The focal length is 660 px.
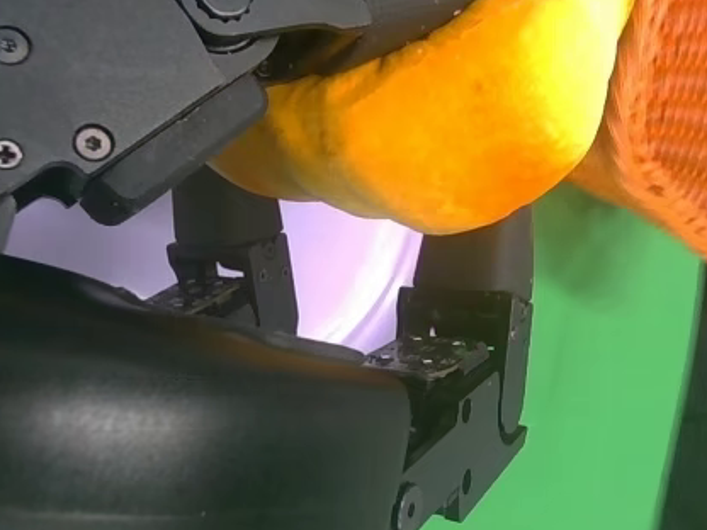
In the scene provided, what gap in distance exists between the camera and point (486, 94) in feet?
0.41

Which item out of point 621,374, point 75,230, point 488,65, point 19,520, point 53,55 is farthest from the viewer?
point 621,374

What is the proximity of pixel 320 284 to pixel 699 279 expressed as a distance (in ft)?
1.19

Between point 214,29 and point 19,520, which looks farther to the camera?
point 214,29

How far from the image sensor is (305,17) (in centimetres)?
10.6

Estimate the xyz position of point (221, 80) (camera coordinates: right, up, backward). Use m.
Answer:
(-0.019, 0.028, -0.100)

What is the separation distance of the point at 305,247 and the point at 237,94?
0.14 m

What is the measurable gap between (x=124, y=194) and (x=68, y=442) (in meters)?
0.04

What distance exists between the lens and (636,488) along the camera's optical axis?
0.45 metres

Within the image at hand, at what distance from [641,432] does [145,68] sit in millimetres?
441

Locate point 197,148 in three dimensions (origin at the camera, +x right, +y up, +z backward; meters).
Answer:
(-0.023, 0.017, -0.100)

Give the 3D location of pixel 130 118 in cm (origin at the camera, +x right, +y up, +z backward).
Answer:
(-3.1, 2.0, -9.3)

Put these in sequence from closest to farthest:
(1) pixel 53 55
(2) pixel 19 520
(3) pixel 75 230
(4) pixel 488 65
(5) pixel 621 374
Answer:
(2) pixel 19 520, (1) pixel 53 55, (4) pixel 488 65, (3) pixel 75 230, (5) pixel 621 374

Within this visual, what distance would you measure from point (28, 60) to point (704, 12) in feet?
1.34

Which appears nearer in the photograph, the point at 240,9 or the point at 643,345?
the point at 240,9

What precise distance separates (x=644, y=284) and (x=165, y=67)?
0.40 meters

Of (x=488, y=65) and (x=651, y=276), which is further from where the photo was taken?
(x=651, y=276)

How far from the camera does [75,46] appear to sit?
0.295 ft

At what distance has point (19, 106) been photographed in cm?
8.6

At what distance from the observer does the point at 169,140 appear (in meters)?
0.10

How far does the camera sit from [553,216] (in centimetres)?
34.3

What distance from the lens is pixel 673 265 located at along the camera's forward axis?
44.7 centimetres

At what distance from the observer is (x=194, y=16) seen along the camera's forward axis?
9.8 centimetres
